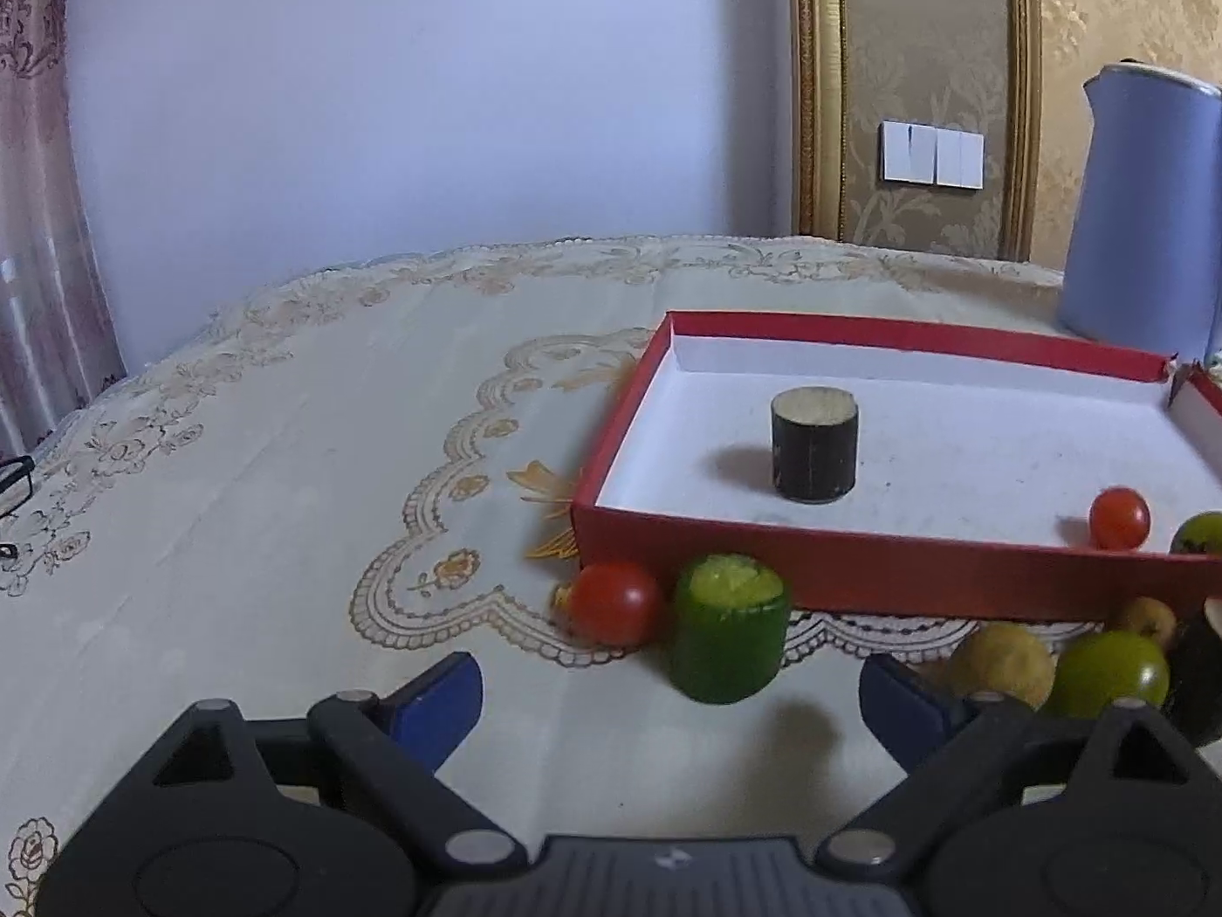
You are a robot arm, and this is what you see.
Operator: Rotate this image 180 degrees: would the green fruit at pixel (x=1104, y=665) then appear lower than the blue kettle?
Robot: No
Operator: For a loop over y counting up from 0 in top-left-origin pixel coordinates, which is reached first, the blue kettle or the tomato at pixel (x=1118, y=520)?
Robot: The blue kettle
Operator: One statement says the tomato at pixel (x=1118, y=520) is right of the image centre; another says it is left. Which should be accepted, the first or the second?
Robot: The first
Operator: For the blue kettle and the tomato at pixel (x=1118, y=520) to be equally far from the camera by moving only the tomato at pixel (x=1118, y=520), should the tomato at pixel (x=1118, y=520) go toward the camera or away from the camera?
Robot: Away from the camera
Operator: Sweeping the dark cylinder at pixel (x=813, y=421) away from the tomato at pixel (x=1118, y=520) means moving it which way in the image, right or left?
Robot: Left
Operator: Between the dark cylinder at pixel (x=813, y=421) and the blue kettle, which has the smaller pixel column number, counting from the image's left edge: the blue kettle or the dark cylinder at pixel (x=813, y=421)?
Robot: The dark cylinder
